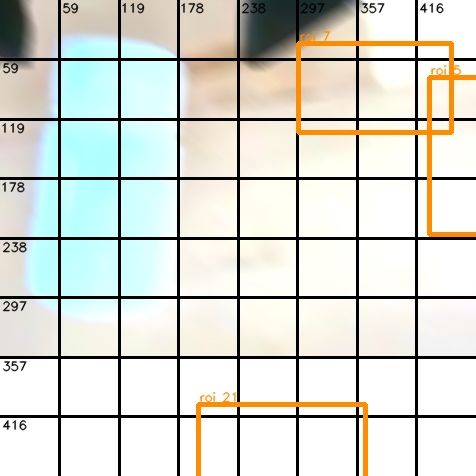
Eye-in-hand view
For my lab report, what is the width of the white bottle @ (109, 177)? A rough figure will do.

33 mm

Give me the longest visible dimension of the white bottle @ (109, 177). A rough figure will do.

65 mm

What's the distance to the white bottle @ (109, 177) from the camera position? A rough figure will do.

109 mm

